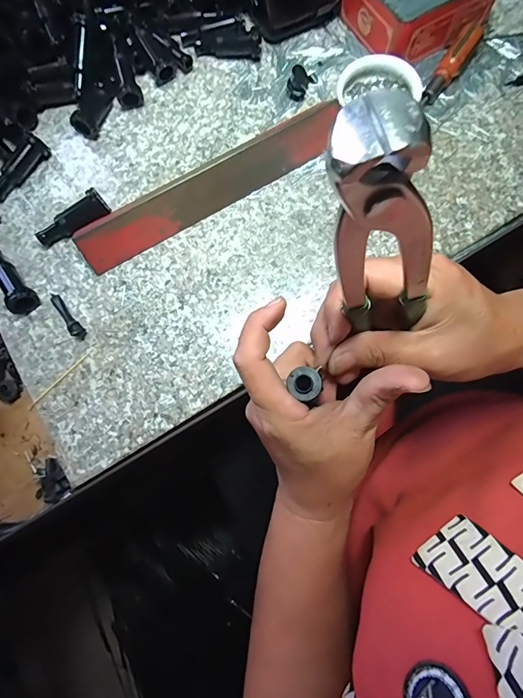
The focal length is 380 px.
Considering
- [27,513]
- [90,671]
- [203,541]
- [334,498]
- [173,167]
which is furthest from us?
[90,671]

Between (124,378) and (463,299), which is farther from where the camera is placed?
(124,378)

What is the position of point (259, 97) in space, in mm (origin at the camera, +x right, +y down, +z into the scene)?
(-2, -249, 379)

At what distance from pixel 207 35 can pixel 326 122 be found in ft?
0.516

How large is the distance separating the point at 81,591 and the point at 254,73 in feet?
4.294

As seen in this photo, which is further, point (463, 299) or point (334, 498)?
point (334, 498)

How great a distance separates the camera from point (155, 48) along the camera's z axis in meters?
0.379

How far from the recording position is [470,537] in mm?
211

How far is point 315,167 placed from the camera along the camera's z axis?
13.98 inches

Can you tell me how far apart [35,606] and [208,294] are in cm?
109.5

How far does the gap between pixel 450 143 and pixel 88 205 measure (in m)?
0.334

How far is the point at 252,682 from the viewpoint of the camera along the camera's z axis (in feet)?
0.825

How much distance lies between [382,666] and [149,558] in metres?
0.909

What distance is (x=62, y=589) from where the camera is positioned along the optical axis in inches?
41.68

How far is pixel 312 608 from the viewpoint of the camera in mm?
236

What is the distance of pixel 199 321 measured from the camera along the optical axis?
1.071 ft

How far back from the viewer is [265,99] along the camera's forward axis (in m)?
0.378

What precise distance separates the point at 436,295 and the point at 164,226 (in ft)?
0.799

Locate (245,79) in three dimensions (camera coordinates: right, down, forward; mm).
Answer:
(-16, -272, 386)

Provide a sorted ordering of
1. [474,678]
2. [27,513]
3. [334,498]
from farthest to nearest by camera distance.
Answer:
1. [27,513]
2. [334,498]
3. [474,678]

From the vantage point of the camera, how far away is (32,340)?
12.96 inches

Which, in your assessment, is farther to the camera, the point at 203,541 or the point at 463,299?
the point at 203,541

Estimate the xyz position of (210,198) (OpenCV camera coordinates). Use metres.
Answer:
(-0.046, -0.135, 0.344)
